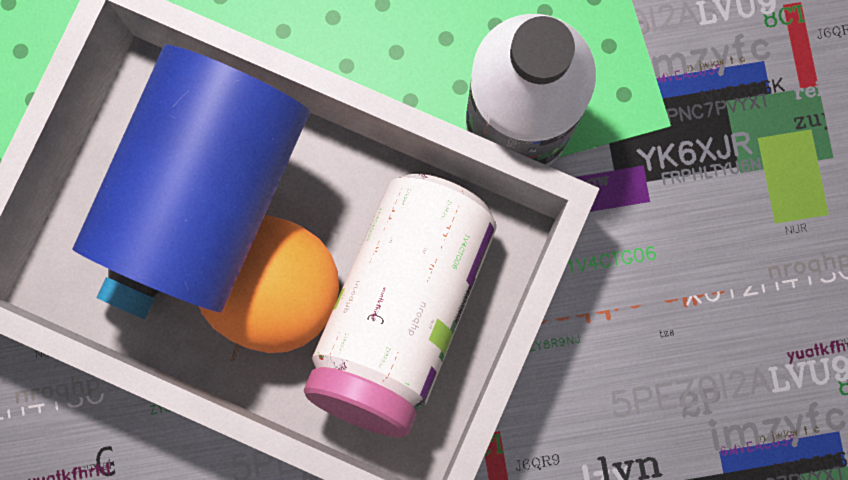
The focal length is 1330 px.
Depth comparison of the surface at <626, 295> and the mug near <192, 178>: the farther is the surface at <626, 295>.
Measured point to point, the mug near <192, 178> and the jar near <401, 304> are 134 millimeters apart.
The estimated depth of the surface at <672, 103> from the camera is 801 millimeters.
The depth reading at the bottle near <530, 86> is 649 millimeters.
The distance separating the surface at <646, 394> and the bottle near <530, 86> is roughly 224 millimeters.
